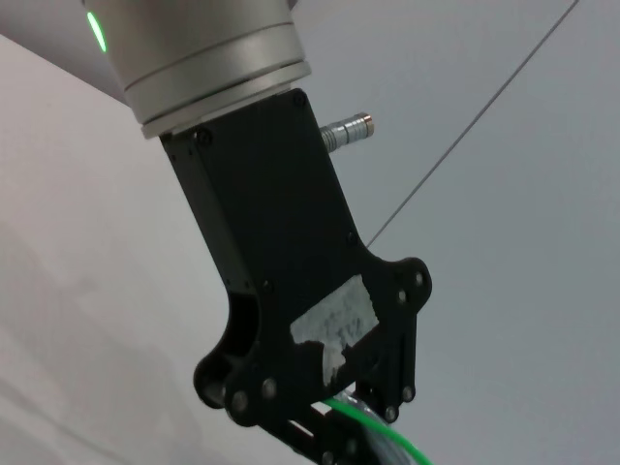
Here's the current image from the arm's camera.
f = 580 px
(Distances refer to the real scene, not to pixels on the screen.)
Straight-line distance, point (x=310, y=285) to point (x=425, y=65): 398 mm.
The camera depth at point (x=425, y=65) is 540 mm.
The estimated depth of point (x=336, y=231) from the camera is 199 mm.
The 3D distance between point (x=224, y=265) and point (x=573, y=125) comes to 344 mm.
In the depth comparison of point (x=573, y=125) and point (x=310, y=285), the closer one is point (x=310, y=285).
From the look of it, point (x=224, y=265) is 192 mm from the camera.
